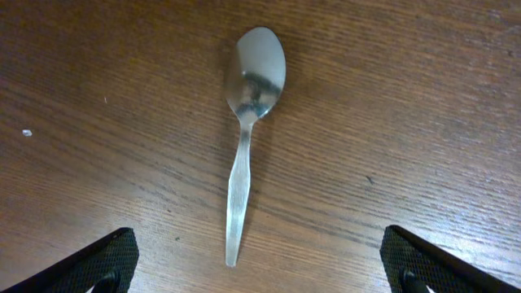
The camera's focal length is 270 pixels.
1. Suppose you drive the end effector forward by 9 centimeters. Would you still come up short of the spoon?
No.
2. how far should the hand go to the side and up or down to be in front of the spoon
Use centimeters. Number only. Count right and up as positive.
[-0.2, 4.8]
